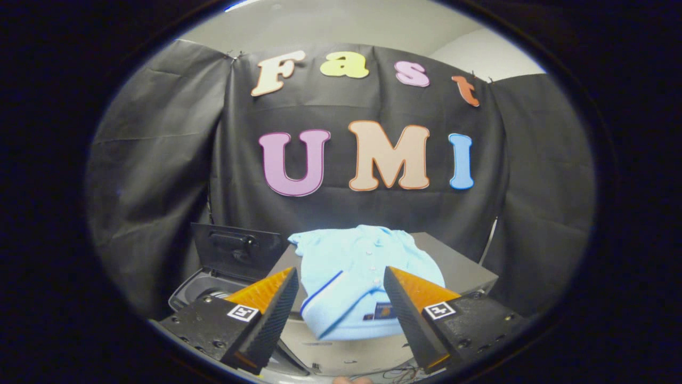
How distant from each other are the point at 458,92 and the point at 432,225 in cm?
83.5

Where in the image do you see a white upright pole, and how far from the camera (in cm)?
(489,240), 77.3 cm

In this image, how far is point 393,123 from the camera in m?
0.631

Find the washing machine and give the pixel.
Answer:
(197,290)

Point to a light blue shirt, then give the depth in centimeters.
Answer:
[356,277], 21.0 centimeters

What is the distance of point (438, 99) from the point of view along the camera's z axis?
2.028 feet

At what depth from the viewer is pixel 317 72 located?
22.41 inches

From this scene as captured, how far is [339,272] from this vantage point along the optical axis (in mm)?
224

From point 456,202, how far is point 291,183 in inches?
29.25

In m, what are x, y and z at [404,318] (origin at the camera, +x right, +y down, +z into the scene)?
(0.036, 0.083, 0.078)

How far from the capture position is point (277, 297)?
8.7cm

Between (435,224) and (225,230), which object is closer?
(225,230)

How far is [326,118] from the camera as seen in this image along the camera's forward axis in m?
0.614

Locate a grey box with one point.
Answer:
[346,354]

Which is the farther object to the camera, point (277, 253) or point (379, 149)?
point (379, 149)

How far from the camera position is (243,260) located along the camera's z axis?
1.474ft

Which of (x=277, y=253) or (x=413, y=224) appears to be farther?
(x=413, y=224)

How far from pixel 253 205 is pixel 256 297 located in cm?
67.3

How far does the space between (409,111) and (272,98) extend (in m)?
0.593

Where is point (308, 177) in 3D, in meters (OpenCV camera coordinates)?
(-0.143, -0.094, 0.659)

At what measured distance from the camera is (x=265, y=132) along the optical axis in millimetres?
613
